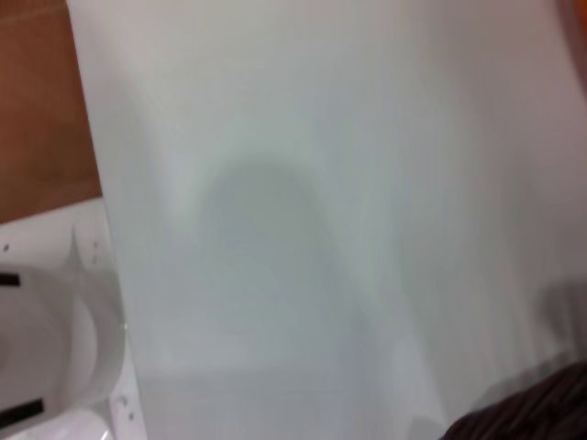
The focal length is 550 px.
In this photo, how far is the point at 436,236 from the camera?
30.1 centimetres

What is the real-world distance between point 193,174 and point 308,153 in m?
0.07

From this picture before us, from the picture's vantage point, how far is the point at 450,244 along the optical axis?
0.30 meters

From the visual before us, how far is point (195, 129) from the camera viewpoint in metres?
0.32

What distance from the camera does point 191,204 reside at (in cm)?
32.4

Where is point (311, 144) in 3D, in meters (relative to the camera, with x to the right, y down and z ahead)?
(0.007, -0.044, 0.315)

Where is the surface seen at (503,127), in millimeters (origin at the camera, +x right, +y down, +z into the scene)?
(110, -51, 303)

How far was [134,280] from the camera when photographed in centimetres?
32.5

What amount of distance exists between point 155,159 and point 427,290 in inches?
6.83

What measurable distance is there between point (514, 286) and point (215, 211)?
0.554 feet

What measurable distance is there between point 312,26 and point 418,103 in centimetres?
7.5

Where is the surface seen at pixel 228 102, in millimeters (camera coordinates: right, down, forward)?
(-41, -69, 320)

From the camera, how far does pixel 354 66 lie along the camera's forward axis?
312 millimetres

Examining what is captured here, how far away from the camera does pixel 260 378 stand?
306 millimetres

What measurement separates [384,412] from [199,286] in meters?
0.12

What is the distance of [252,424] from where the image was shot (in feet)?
1.00

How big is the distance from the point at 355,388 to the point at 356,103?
6.18 inches

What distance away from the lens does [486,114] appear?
305mm
